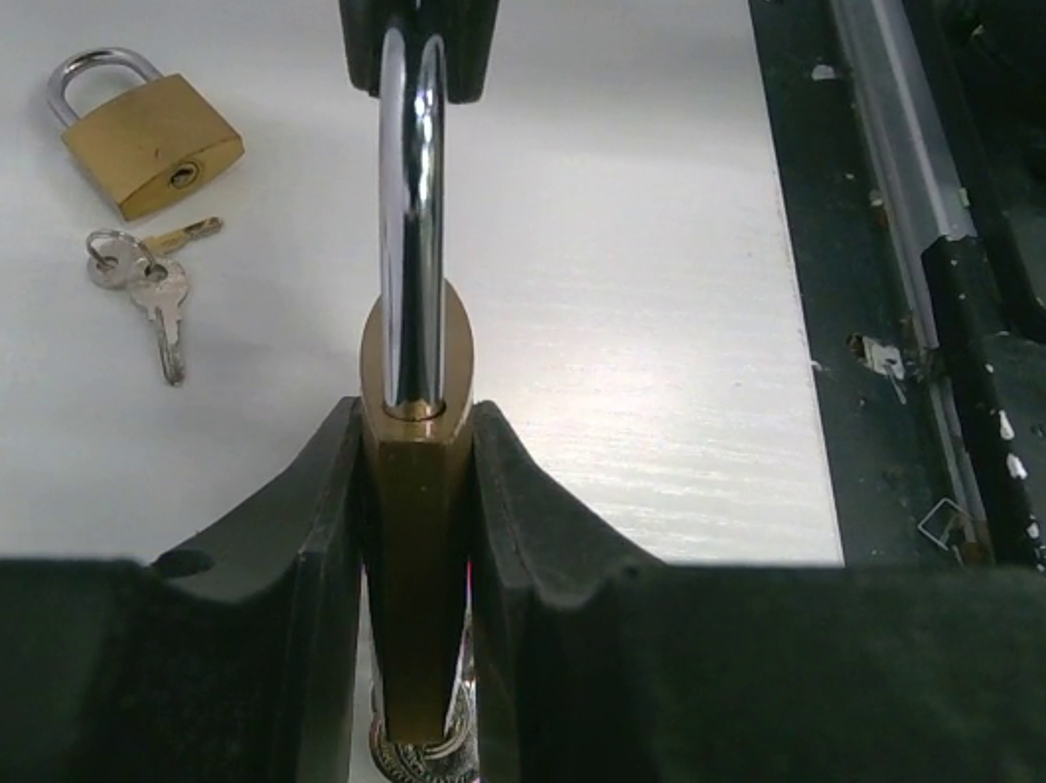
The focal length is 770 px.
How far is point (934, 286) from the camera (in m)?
0.214
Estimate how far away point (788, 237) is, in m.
0.210
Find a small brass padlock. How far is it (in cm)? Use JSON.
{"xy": [152, 142], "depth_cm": 19.6}
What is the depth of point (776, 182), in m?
0.220
